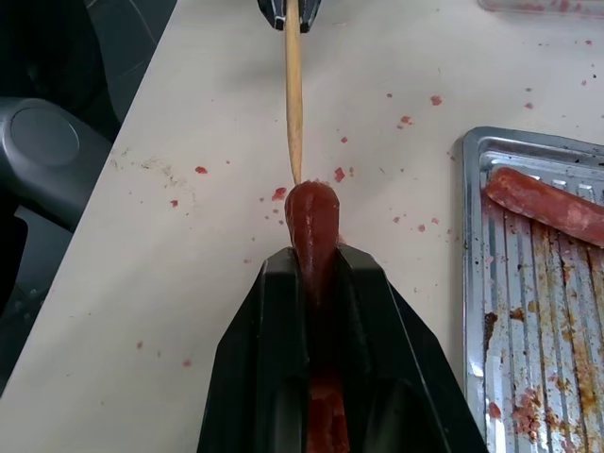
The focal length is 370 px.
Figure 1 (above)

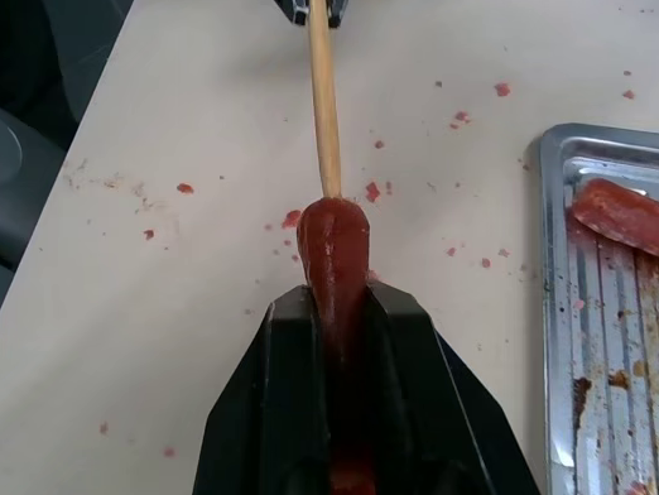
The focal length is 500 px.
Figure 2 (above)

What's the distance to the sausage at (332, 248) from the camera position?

8.6 cm.

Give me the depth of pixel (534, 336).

16.9 cm.

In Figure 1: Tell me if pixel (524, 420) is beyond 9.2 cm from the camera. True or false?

True.

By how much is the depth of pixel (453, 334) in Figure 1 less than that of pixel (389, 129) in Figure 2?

4.4 cm.

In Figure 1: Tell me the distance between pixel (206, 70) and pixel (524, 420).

23.4 cm.

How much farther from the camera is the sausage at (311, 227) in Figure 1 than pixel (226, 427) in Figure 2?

2.2 cm.

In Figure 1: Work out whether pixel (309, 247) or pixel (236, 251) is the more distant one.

Pixel (236, 251).

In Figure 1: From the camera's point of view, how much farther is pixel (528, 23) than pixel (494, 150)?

5.5 cm.

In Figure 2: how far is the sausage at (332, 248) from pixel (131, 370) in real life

10.1 cm.

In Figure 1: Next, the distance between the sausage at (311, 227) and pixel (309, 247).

0.5 cm.

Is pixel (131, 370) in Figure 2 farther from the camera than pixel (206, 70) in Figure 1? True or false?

False.

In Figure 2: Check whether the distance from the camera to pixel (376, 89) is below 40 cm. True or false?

True.

